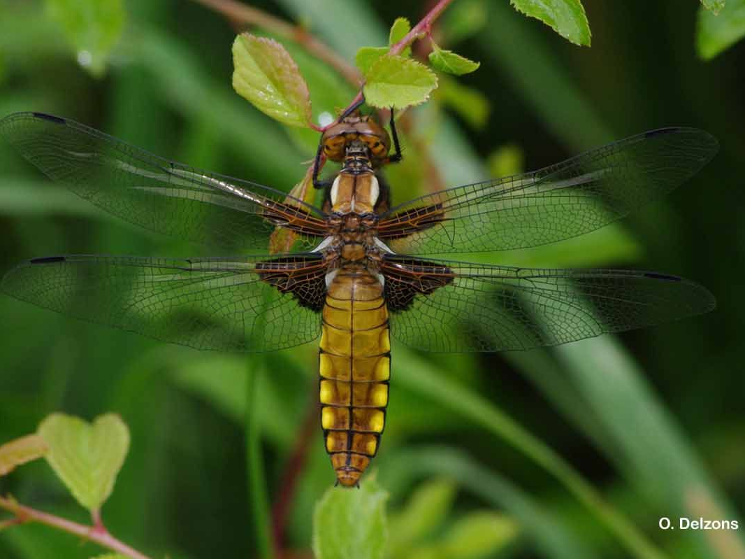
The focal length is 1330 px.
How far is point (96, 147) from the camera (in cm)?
14.8
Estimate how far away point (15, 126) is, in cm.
14.5
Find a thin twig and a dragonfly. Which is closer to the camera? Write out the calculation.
Thin twig: pixel (47, 520), depth ≈ 12.4 cm
Dragonfly: pixel (358, 259), depth ≈ 14.5 cm
Depths: 12.4 < 14.5
Closer: thin twig
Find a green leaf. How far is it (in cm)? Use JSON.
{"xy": [87, 11], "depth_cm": 15.9}
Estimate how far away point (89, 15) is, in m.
0.159
